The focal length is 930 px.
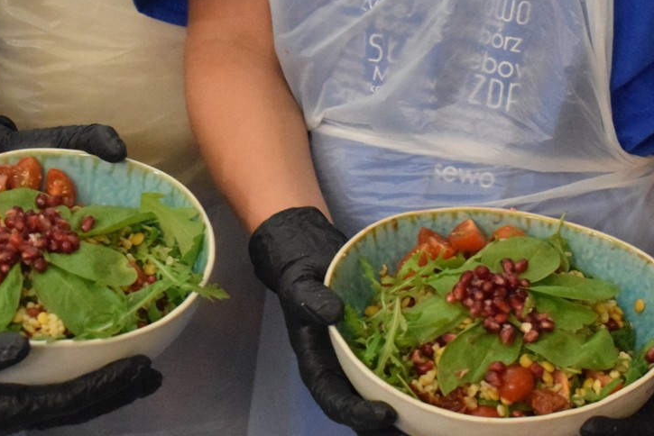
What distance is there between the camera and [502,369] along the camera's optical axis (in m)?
0.72

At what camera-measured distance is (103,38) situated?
3.44ft

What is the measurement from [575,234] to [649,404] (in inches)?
6.3

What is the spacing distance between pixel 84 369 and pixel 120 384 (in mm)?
31

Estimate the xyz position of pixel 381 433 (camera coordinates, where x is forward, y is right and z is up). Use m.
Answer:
(0.73, 0.04, -0.17)

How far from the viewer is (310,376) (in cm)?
80

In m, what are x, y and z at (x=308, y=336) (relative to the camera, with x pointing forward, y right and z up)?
(0.82, -0.02, -0.10)

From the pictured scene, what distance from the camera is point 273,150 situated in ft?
3.04

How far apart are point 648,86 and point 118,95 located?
22.3 inches

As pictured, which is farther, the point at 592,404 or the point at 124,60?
the point at 124,60

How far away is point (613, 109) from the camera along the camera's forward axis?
0.91m

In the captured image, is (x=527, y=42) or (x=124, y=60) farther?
(x=124, y=60)

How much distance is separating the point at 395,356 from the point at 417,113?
0.27 metres

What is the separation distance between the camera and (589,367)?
2.39ft

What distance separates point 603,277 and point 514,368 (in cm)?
16

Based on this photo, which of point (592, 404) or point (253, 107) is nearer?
point (592, 404)

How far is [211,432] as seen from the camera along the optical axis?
1.24 m

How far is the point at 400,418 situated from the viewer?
711mm

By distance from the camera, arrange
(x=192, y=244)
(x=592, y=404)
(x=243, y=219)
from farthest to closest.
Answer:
(x=243, y=219) > (x=192, y=244) > (x=592, y=404)

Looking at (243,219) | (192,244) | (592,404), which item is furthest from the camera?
(243,219)

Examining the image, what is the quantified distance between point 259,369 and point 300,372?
0.97 ft

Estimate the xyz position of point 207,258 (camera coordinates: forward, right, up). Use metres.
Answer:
(0.80, -0.10, -0.03)

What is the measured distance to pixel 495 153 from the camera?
0.90 metres
